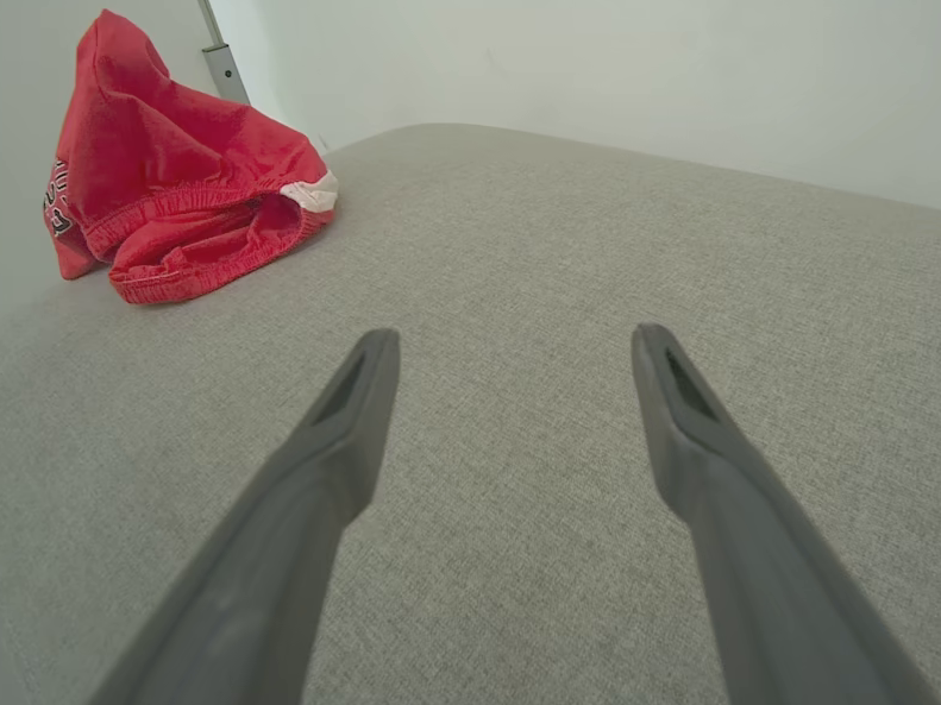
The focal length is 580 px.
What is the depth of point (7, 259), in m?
0.901
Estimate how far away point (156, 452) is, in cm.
26.6
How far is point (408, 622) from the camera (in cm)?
18.7
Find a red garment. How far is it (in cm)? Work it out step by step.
Position in the image: (194, 190)
Endpoints: (109, 275), (224, 101)
Apparent size = sqrt((224 - 109)^2 + (275 - 101)^2) = 209 px
Real size: about 13.9 cm
Distance from the camera = focal length * real size / apparent size = 580 * 13.9 / 209 = 38.6 cm
